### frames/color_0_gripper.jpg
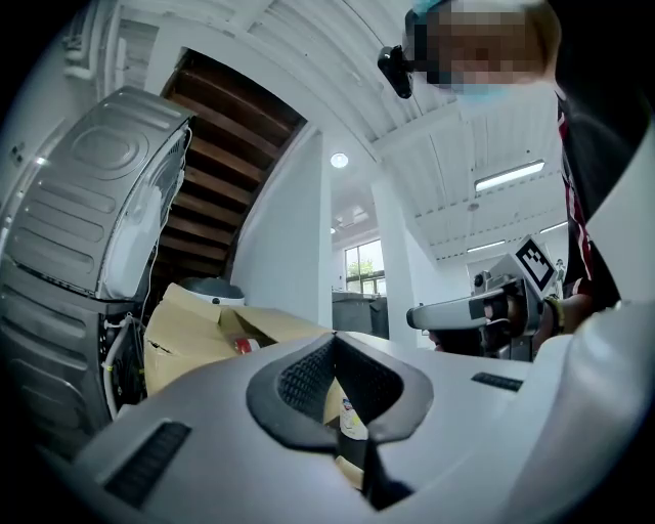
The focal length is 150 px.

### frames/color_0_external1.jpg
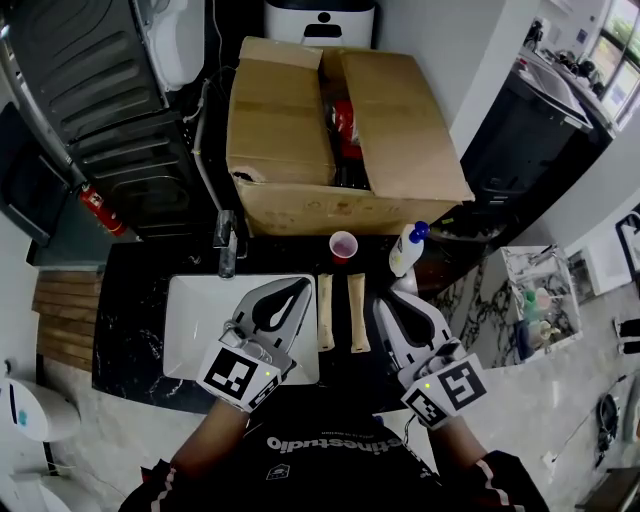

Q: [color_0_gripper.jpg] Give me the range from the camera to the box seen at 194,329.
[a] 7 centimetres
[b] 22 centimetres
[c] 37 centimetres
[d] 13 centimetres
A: [c]
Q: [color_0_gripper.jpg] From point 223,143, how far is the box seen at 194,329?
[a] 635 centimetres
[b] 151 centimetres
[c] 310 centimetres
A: [b]
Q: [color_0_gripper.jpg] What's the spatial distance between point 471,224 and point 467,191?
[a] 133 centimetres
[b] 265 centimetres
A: [a]
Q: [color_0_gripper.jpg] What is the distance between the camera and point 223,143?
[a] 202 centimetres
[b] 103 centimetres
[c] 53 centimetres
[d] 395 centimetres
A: [b]
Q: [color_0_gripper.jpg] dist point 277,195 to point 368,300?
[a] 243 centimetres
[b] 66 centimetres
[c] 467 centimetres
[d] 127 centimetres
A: [d]
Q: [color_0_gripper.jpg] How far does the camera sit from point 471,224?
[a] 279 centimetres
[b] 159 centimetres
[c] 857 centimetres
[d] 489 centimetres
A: [a]
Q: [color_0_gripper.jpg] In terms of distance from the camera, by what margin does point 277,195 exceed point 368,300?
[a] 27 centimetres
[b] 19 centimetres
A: [a]
